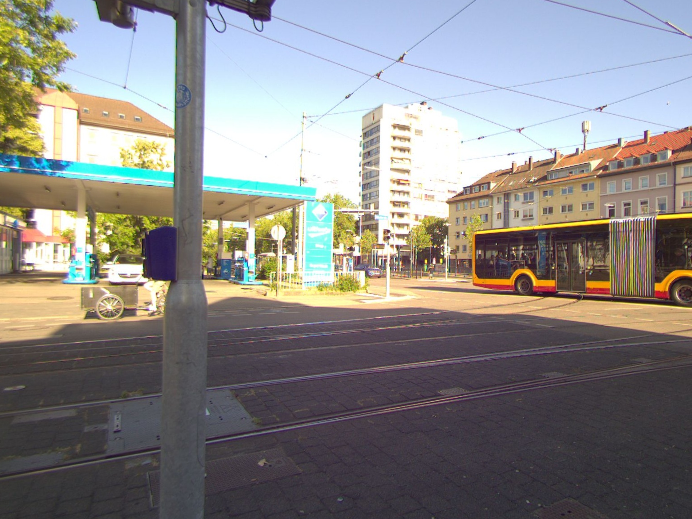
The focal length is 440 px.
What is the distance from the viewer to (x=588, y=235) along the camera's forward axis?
18.0m

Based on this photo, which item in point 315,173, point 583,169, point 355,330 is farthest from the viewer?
point 583,169

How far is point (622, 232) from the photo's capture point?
54.6 ft

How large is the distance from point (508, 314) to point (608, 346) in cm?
433

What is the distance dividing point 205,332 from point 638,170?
210 feet

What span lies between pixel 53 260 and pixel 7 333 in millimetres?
40705

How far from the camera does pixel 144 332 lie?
826cm

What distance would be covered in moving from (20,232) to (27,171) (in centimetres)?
2532

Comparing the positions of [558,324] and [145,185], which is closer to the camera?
[558,324]

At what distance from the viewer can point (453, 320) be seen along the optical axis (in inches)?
399

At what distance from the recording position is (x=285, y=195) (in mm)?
24870

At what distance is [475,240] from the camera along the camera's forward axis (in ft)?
76.3

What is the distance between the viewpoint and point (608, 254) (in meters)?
17.1

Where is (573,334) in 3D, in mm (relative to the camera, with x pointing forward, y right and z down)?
(8125, 4330, 1381)

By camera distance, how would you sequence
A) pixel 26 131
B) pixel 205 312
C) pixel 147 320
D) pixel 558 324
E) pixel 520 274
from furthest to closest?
pixel 26 131
pixel 520 274
pixel 205 312
pixel 147 320
pixel 558 324

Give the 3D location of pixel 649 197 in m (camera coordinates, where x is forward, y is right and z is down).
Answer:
(54.49, 39.16, -7.66)

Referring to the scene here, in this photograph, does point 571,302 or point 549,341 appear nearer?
point 549,341

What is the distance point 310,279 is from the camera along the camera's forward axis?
65.2 ft

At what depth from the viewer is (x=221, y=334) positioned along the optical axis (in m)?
8.11

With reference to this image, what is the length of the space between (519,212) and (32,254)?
6702 cm

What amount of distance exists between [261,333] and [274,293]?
9522 millimetres

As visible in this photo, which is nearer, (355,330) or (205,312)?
(355,330)

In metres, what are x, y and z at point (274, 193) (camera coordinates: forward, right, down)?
(23.62, -3.74, -3.31)
